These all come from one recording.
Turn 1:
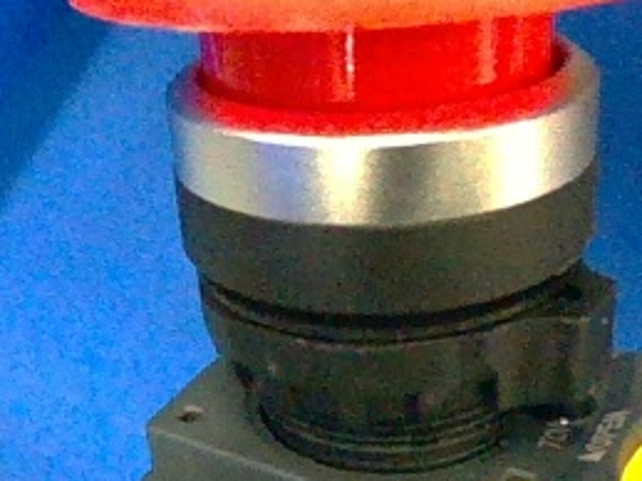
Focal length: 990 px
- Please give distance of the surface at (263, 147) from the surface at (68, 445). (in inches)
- 12.5 inches
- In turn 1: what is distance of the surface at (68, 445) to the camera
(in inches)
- 14.1 inches
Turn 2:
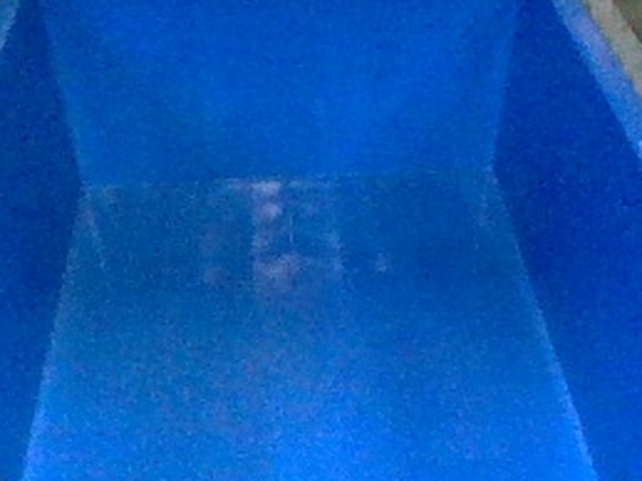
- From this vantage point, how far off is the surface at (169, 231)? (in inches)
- 28.5 inches
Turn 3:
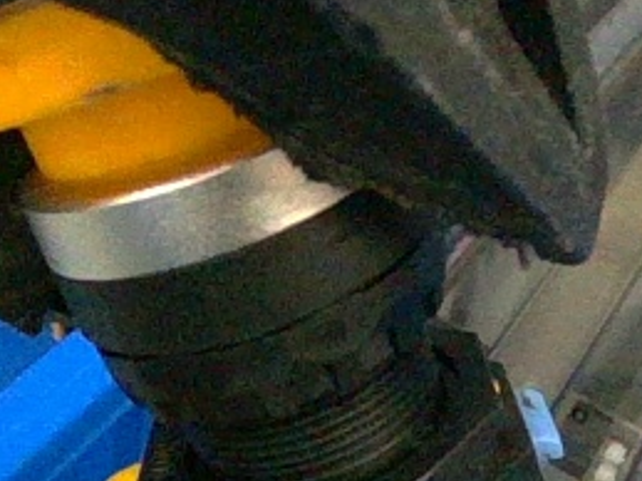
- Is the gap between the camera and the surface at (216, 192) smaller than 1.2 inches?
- no
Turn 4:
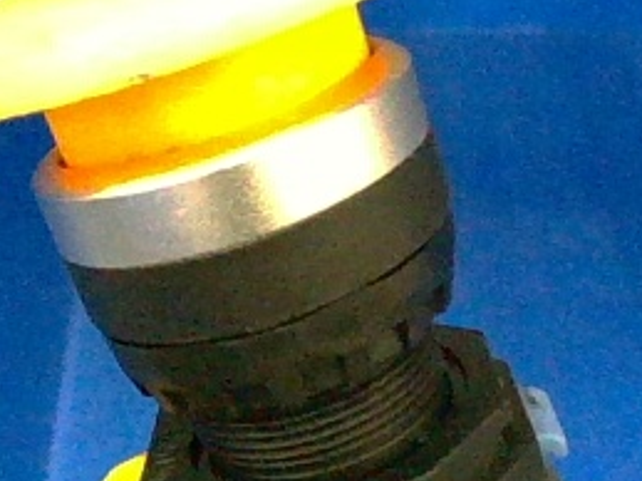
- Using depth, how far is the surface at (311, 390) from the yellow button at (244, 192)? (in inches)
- 0.6 inches
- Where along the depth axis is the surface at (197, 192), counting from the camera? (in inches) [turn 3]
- 2.5 inches
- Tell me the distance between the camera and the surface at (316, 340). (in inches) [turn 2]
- 24.8 inches
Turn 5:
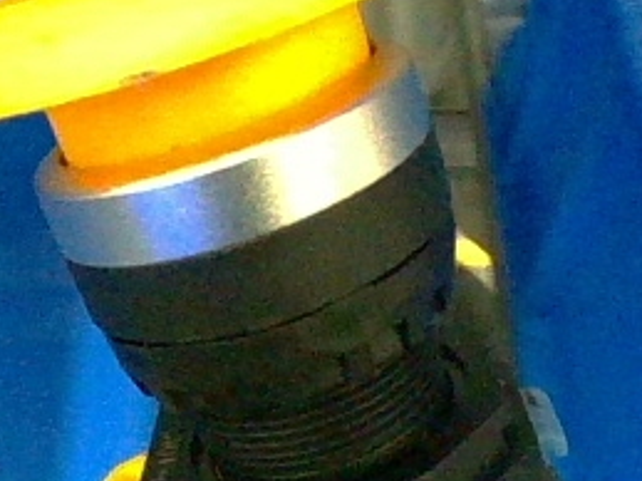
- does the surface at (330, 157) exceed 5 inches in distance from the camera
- no
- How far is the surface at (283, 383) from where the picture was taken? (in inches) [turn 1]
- 2.8 inches
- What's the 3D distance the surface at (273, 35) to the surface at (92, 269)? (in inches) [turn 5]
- 0.8 inches
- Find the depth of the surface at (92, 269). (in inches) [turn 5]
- 2.8 inches
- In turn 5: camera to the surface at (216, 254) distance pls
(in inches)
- 2.7 inches
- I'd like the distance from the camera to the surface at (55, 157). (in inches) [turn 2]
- 27.2 inches
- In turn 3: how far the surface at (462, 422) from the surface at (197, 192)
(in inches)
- 1.1 inches
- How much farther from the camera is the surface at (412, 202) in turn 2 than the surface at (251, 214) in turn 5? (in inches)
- 26.8 inches
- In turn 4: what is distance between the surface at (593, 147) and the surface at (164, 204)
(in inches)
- 18.0 inches
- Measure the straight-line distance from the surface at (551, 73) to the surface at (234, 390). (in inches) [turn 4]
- 19.1 inches
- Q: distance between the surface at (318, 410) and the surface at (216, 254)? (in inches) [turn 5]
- 0.6 inches
